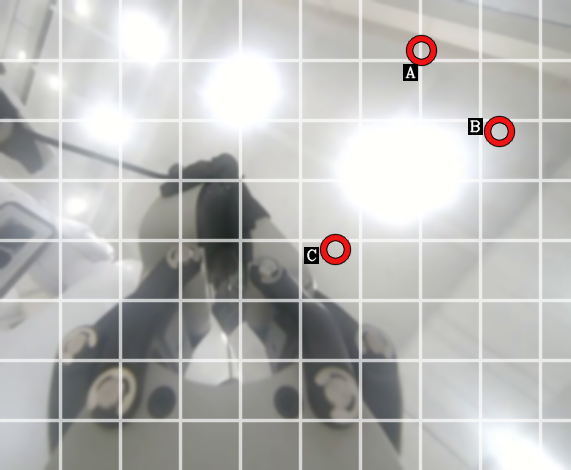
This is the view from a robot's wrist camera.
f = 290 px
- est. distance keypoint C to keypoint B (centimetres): 135
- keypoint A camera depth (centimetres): 214
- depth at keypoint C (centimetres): 258
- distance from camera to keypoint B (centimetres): 212
